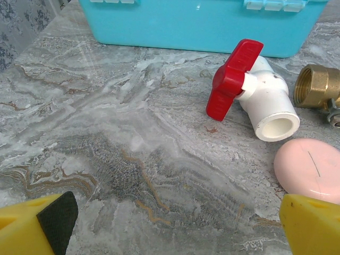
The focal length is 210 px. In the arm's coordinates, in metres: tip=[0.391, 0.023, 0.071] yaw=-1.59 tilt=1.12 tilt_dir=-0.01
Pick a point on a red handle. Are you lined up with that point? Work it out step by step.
Red handle: pixel (229, 79)
Where the gripper would land if lowered vertically: (177, 233)
Offset right in the image: about 0.041 m
Offset up in the image: about 0.099 m
Image right, in the arm's axes = (cos(yaw), sin(yaw)) = (cos(-1.59), sin(-1.59)) = (-0.019, -1.000)
Image up, in the arm's axes = (-sin(yaw), cos(yaw)) = (1.000, -0.019)
Move = offset right * image right + offset up * image up = 0.041 * (-0.019, -1.000) + 0.099 * (1.000, -0.019) = (0.098, -0.043) m
New position = tip + move = (0.391, 0.023) + (0.098, -0.043) = (0.489, -0.020) m
Length of the move = sqrt(0.098^2 + (-0.043)^2) = 0.107 m
Lined up (within 0.02 m)? 0.107 >= 0.02, so no
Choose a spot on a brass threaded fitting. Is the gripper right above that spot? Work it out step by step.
Brass threaded fitting: pixel (319, 87)
Where the gripper would land if lowered vertically: (177, 233)
Offset right in the image: about 0.116 m
Offset up in the image: about 0.099 m
Image right, in the arm's axes = (cos(yaw), sin(yaw)) = (cos(-1.59), sin(-1.59)) = (-0.019, -1.000)
Image up, in the arm's axes = (-sin(yaw), cos(yaw)) = (1.000, -0.019)
Move = offset right * image right + offset up * image up = 0.116 * (-0.019, -1.000) + 0.099 * (1.000, -0.019) = (0.097, -0.118) m
New position = tip + move = (0.391, 0.023) + (0.097, -0.118) = (0.488, -0.095) m
Length of the move = sqrt(0.097^2 + (-0.118)^2) = 0.153 m
Lined up (within 0.02 m)? 0.153 >= 0.02, so no
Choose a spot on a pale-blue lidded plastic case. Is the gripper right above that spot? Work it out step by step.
Pale-blue lidded plastic case: pixel (202, 27)
Where the gripper would land if lowered vertically: (177, 233)
Offset right in the image: about 0.028 m
Offset up in the image: about 0.191 m
Image right, in the arm's axes = (cos(yaw), sin(yaw)) = (cos(-1.59), sin(-1.59)) = (-0.019, -1.000)
Image up, in the arm's axes = (-sin(yaw), cos(yaw)) = (1.000, -0.019)
Move = offset right * image right + offset up * image up = 0.028 * (-0.019, -1.000) + 0.191 * (1.000, -0.019) = (0.190, -0.032) m
New position = tip + move = (0.391, 0.023) + (0.190, -0.032) = (0.581, -0.009) m
Length of the move = sqrt(0.190^2 + (-0.032)^2) = 0.193 m
Lined up (within 0.02 m)? 0.193 >= 0.02, so no
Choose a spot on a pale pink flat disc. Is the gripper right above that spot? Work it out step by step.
Pale pink flat disc: pixel (308, 168)
Where the gripper would land if lowered vertically: (177, 233)
Offset right in the image: about 0.088 m
Offset up in the image: about 0.035 m
Image right, in the arm's axes = (cos(yaw), sin(yaw)) = (cos(-1.59), sin(-1.59)) = (-0.019, -1.000)
Image up, in the arm's axes = (-sin(yaw), cos(yaw)) = (1.000, -0.019)
Move = offset right * image right + offset up * image up = 0.088 * (-0.019, -1.000) + 0.035 * (1.000, -0.019) = (0.033, -0.089) m
New position = tip + move = (0.391, 0.023) + (0.033, -0.089) = (0.424, -0.066) m
Length of the move = sqrt(0.033^2 + (-0.089)^2) = 0.095 m
Lined up (within 0.02 m)? 0.095 >= 0.02, so no
